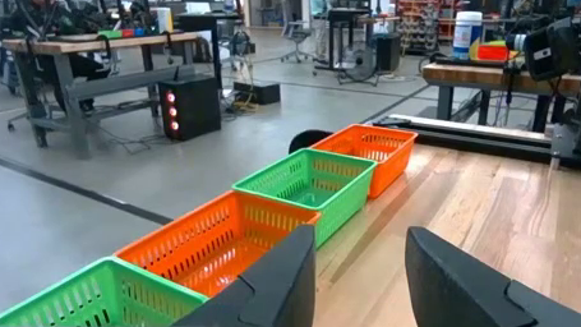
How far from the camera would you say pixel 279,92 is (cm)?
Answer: Somewhere near 463.9cm.
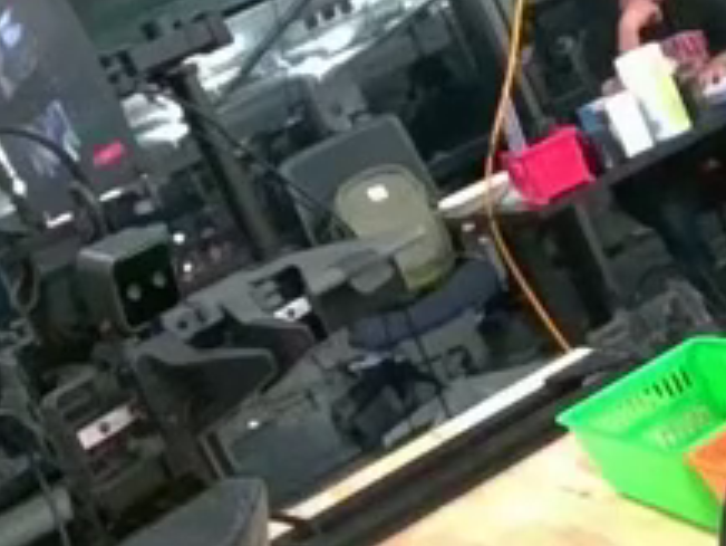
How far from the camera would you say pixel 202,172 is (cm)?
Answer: Somewhere near 303.0cm.
